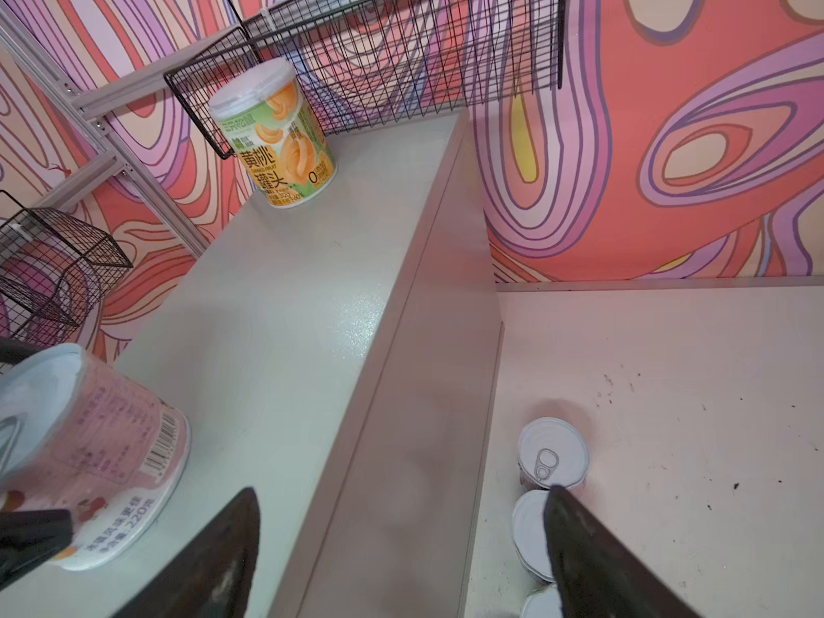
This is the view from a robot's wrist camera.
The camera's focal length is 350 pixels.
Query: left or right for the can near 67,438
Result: Left.
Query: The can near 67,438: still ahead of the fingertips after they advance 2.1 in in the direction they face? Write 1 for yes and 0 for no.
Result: 0
